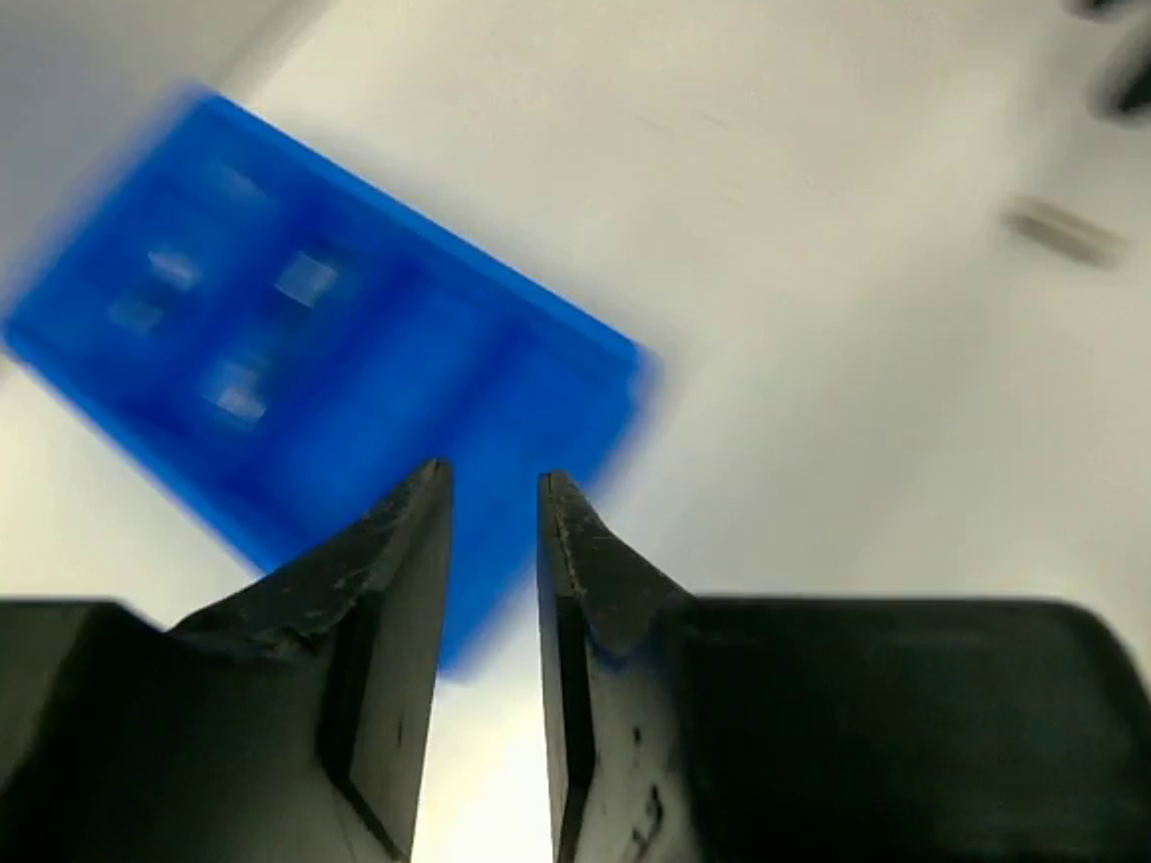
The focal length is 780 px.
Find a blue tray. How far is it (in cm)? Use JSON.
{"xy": [275, 335], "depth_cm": 49.6}
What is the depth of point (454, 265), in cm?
44.1
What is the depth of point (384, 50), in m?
0.565
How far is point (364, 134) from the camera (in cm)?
54.5
